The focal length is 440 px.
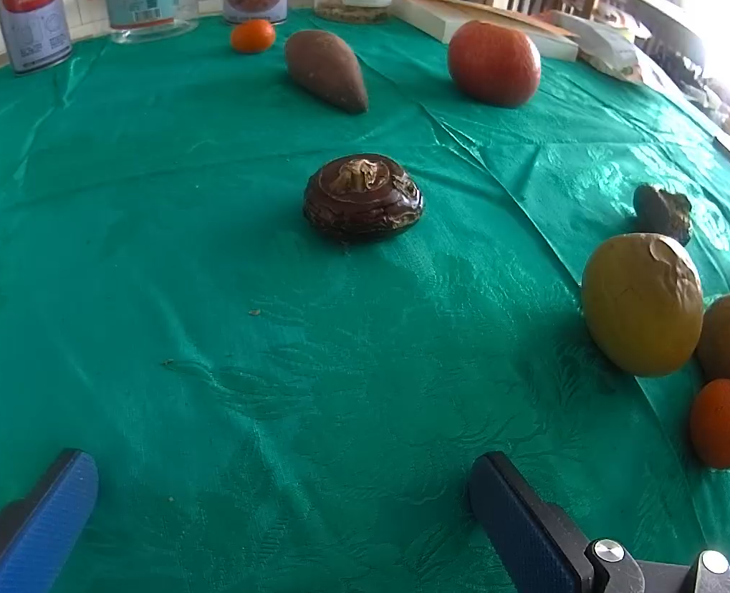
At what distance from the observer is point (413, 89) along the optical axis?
0.280 meters

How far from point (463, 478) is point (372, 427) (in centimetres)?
3.0

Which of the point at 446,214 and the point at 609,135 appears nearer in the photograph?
the point at 446,214

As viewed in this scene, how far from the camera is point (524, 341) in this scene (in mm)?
150

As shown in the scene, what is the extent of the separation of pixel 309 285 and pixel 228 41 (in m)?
0.288

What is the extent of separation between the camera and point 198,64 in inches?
10.95

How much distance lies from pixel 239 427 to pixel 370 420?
3.7cm

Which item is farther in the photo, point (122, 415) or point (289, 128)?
point (289, 128)

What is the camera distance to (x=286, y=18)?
1.256 feet

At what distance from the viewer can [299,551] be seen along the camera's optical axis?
0.095 metres

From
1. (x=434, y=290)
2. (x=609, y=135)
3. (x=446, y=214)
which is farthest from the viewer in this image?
(x=609, y=135)

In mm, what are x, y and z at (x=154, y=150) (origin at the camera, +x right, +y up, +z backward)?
(-102, 76, -196)

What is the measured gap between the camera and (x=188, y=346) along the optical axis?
0.128m

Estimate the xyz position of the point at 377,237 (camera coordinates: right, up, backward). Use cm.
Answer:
(0.5, 2.2, -16.6)

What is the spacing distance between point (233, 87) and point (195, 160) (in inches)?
3.56

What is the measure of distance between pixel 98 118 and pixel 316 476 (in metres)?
0.240

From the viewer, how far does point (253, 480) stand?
0.344 ft

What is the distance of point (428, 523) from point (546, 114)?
0.299 meters

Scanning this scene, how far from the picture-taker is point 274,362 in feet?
0.425

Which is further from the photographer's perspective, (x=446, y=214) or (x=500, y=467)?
(x=446, y=214)

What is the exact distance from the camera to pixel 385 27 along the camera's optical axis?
392mm

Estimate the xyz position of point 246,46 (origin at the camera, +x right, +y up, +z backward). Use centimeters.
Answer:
(-8.2, 19.4, -29.2)

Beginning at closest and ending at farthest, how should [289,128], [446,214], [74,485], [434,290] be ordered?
[74,485]
[434,290]
[446,214]
[289,128]
